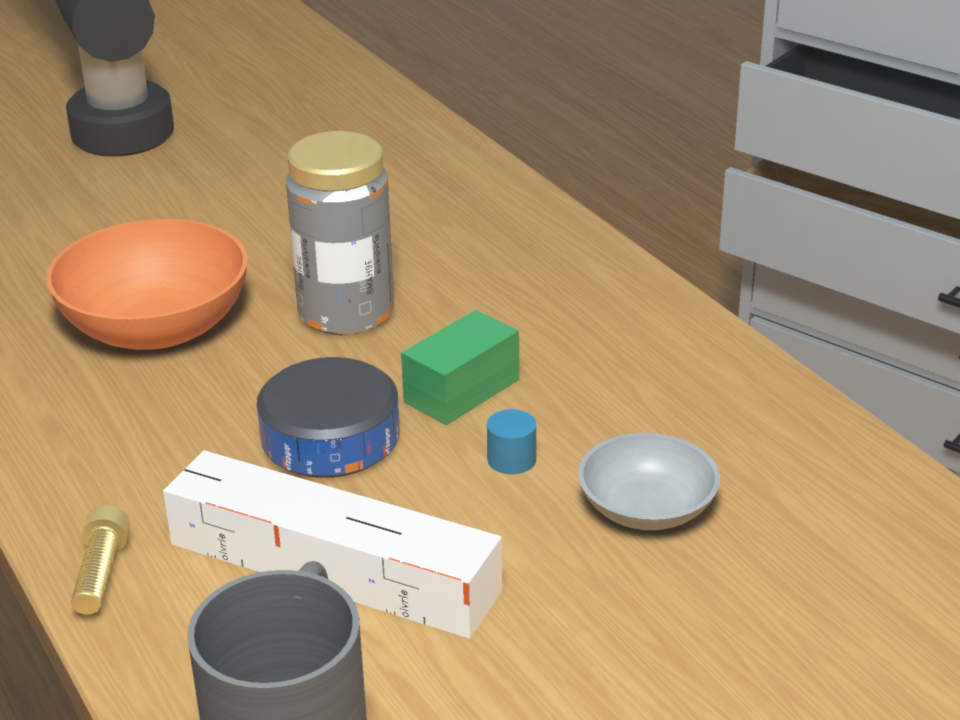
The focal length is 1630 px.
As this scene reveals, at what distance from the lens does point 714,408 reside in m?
1.021

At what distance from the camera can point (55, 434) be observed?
100.9cm

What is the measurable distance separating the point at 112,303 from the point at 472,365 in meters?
0.280

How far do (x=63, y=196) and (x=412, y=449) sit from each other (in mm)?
439

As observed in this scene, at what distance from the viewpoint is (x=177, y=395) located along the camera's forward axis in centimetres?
104.2

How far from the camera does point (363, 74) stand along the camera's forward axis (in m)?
1.458

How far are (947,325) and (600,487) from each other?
4.056 feet

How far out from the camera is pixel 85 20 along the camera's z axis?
4.139 ft

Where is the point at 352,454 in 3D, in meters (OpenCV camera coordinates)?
(-0.075, 0.055, 0.958)

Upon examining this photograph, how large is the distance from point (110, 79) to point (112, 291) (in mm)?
253

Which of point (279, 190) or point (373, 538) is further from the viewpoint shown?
point (279, 190)

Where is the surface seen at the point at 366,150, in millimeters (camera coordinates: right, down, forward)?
(-73, -135, 1051)

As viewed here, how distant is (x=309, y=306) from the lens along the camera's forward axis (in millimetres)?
1088

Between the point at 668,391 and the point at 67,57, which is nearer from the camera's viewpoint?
the point at 668,391

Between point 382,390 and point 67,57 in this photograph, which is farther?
point 67,57

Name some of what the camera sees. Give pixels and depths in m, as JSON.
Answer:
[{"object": "bolt", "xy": [98, 555], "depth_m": 0.882}, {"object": "cylinder", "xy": [511, 441], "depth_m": 0.954}]

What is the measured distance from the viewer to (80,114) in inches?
51.82

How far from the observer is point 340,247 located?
3.458 ft
